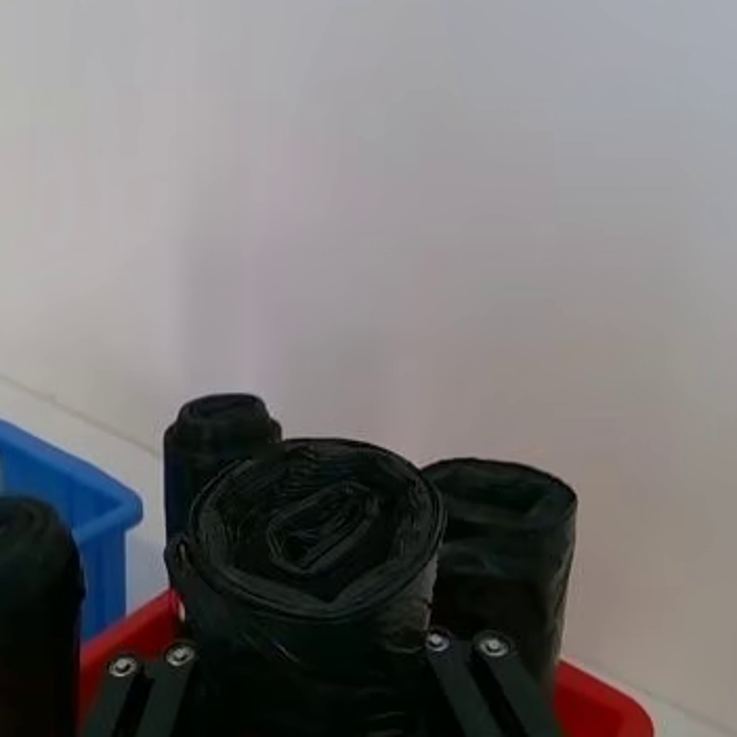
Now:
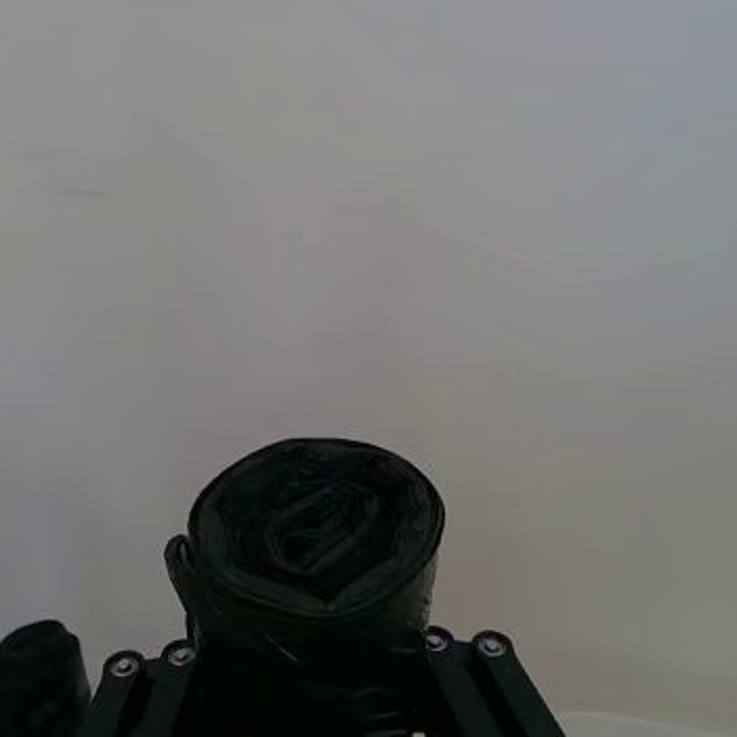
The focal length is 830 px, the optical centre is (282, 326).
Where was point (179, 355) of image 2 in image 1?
[451, 114]
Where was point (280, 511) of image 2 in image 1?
on the gripper
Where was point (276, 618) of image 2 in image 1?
on the gripper
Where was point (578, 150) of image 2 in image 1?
out of view
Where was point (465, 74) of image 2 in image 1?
out of view
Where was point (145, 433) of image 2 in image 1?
[391, 216]
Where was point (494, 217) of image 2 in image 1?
out of view
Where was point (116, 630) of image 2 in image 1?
hidden
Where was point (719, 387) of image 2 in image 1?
out of view
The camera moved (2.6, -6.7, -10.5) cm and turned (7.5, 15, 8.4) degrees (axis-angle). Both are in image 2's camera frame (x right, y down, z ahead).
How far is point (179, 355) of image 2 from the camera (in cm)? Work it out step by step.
In image 1: (451, 114)
Lens distortion: small
Corrected for the turn = (451, 114) rotated by (-7.5, -15, -8.4) degrees = (207, 223)
Disparity in y = 223 - 355 = -132 px
Pixels from centre = 223 - 326 = -103 px
Depth = (focal length * move down - pixels from centre * move ahead) / disparity = (830 * (-6.7) - (-103) * (-10.5)) / (-132) = (-5561 - 1081.5) / (-132) = -6642.5 / (-132) = 50.3 cm
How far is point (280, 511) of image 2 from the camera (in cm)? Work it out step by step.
In image 1: it moves with the camera, so can't triangulate
Estimated depth: about 13.2 cm
